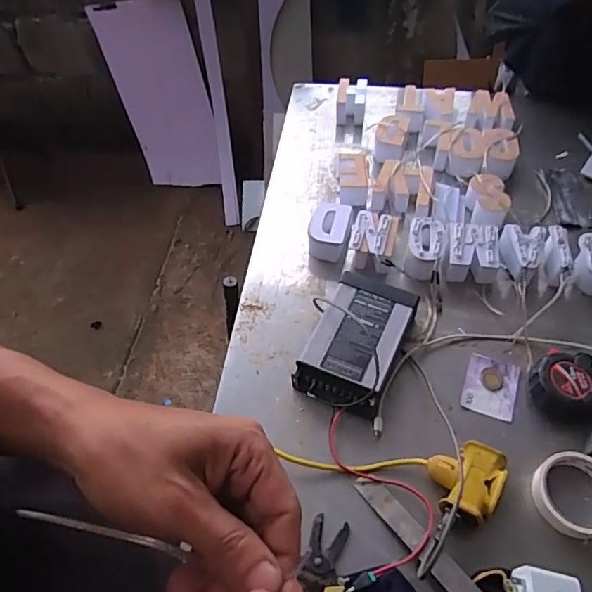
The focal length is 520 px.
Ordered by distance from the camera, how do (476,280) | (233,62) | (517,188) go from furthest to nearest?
(233,62)
(517,188)
(476,280)

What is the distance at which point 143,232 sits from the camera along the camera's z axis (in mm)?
2046

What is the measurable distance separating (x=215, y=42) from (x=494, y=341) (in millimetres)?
1471

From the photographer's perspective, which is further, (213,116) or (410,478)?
(213,116)

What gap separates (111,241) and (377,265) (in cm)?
153.0

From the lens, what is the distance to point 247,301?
2.500 feet

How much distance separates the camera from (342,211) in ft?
2.660

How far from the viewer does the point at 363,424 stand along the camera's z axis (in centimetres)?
63.5

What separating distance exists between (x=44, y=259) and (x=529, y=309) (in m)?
1.725

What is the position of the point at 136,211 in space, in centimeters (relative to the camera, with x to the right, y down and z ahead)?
(-63.6, -33.7, 209.1)

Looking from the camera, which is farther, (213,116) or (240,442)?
(213,116)

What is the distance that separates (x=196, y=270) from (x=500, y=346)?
4.317ft

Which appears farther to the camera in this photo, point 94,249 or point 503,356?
point 94,249

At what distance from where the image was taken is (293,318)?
0.741m

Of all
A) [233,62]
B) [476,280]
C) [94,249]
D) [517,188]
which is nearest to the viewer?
[476,280]

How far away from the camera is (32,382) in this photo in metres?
0.263

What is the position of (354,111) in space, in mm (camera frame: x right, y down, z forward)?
(114, -360, 1014)

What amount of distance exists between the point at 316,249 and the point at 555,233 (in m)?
0.358

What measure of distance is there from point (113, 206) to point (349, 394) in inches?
69.54

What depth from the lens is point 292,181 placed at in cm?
91.6

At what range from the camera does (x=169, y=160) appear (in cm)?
203.2

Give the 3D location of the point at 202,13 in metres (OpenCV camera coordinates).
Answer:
(-0.296, -0.895, 1.671)

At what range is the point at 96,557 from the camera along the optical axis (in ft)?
0.939
